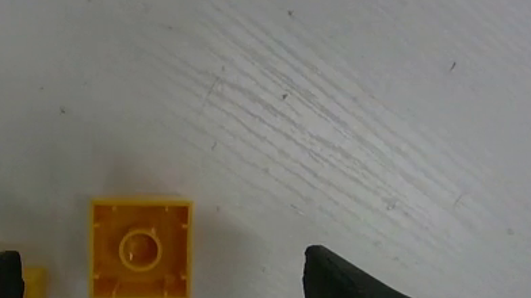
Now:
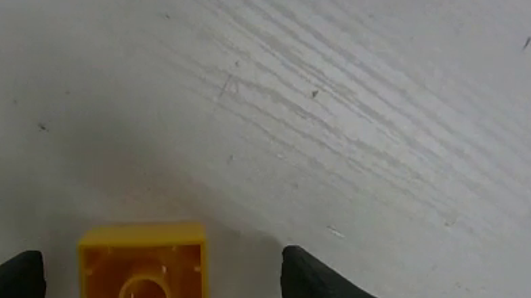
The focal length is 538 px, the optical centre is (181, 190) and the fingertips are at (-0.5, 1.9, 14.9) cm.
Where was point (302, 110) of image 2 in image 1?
[274, 109]
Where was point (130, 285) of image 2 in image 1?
[129, 237]
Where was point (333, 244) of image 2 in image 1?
[296, 221]
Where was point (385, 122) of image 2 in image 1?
[340, 122]
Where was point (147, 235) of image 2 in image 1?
[145, 198]
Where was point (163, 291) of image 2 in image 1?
[155, 244]
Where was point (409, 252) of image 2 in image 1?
[357, 230]
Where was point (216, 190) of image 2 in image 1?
[202, 170]
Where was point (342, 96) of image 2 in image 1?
[306, 100]
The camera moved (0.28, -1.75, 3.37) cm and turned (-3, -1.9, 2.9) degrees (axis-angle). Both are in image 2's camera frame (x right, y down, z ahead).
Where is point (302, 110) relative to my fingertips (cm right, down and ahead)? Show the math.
Match in image 1: (274, 109)
Lens distortion: small
With the camera's turn undone = (274, 109) rotated by (3, 1.9, -2.9) degrees = (288, 74)
Parallax in y = 74 - 110 = -36 px
Pixels from centre = 74 - 190 = -116 px
Depth = (focal length · move down - pixels from centre · move ahead) / parallax = (538 · (-1.75) - (-116) · 3.37) / (-36) = (-941.5 - (-390.92)) / (-36) = -550.58 / (-36) = 15.3 cm
Right of the camera = (x - centre x) · depth / focal length = (302 - 181) · 15.3 / 538 = 3.4 cm
Down from the camera = (y - centre y) · depth / focal length = (110 - 190) · 15.3 / 538 = -2.3 cm
Offset = (right, down, depth) - fingertips = (3.4, -2.3, 15.3) - (-0.5, 1.9, 14.9) = (3.9, -4.2, 0.4) cm
Between the fingers? no
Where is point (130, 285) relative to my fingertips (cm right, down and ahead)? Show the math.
Match in image 1: (129, 237)
Lens distortion: small
With the camera's turn undone = (129, 237) rotated by (3, 1.9, -2.9) degrees = (149, 211)
Parallax in y = 211 - 285 = -74 px
Pixels from centre = 211 - 190 = 21 px
Depth = (focal length · move down - pixels from centre · move ahead) / parallax = (538 · (-1.75) - 21 · 3.37) / (-74) = (-941.5 - 70.77) / (-74) = -1012.27 / (-74) = 13.7 cm
Right of the camera = (x - centre x) · depth / focal length = (130 - 181) · 13.7 / 538 = -1.3 cm
Down from the camera = (y - centre y) · depth / focal length = (285 - 190) · 13.7 / 538 = 2.4 cm
Offset = (right, down, depth) - fingertips = (-1.3, 2.4, 13.7) - (-0.5, 1.9, 14.9) = (-0.8, 0.5, -1.2) cm
Between the fingers? yes
